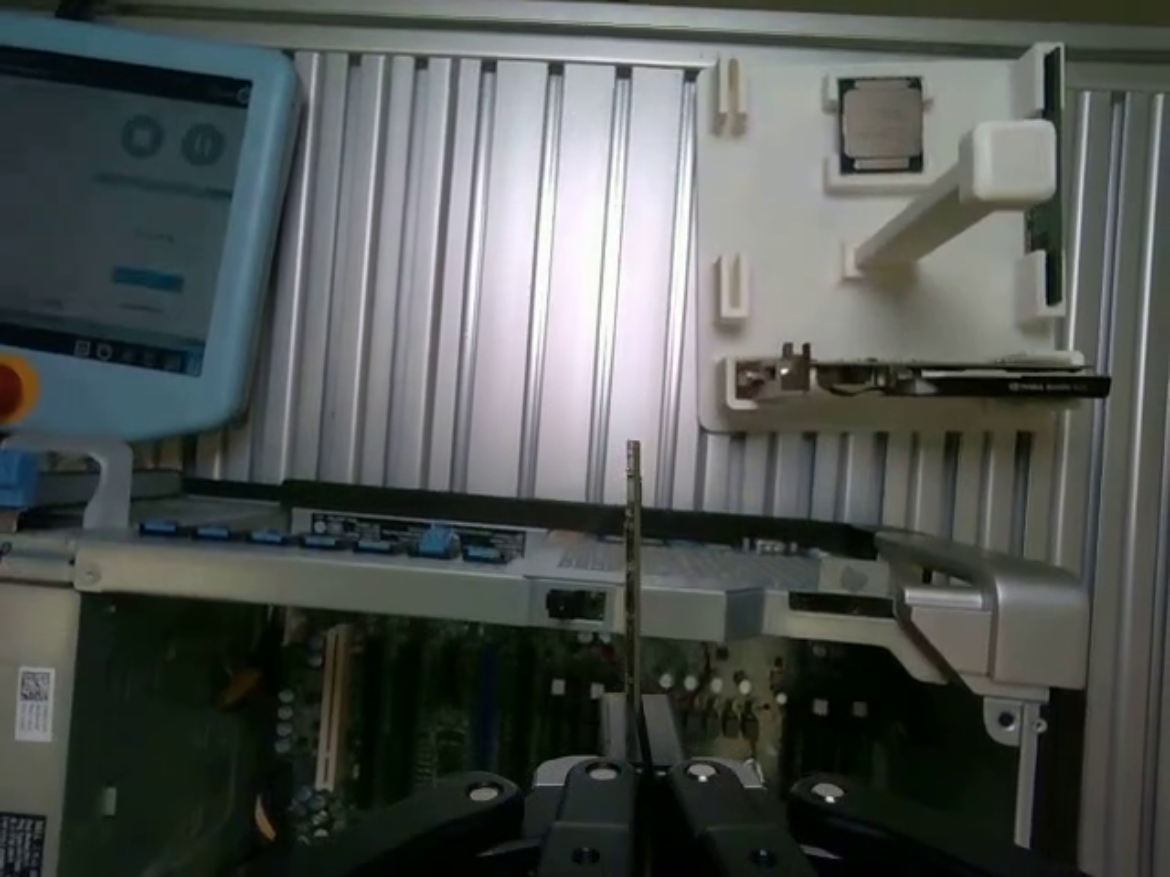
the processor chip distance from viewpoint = 389 millimeters.
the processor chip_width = 44 millimeters.
